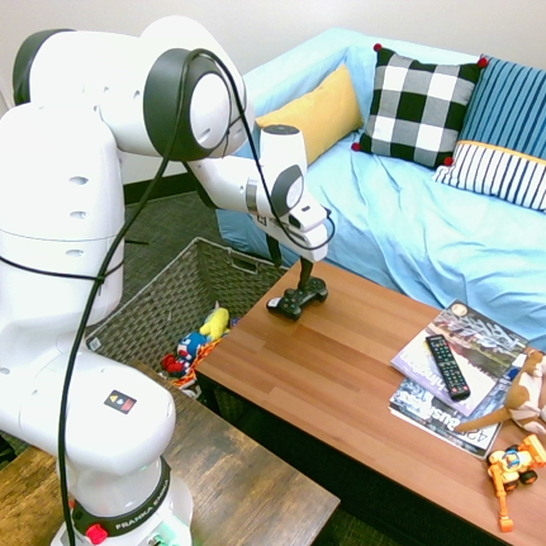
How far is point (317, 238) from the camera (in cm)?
102.6
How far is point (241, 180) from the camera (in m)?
0.90
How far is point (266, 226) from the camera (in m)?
1.12
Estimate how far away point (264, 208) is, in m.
0.90
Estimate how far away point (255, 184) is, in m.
0.89
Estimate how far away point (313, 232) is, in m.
1.02
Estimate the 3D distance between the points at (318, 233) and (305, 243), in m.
0.04
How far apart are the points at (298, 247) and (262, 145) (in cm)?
22.8
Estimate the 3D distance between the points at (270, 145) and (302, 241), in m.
0.21
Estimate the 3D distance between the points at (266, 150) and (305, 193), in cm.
13.7
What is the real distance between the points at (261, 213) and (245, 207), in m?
0.03
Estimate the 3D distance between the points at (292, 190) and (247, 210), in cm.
8.8
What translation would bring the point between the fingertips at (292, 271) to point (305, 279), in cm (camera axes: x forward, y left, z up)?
-3.2, -3.3, -1.9
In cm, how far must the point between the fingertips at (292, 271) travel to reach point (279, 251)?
5.4
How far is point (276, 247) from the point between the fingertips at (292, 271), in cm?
6.5
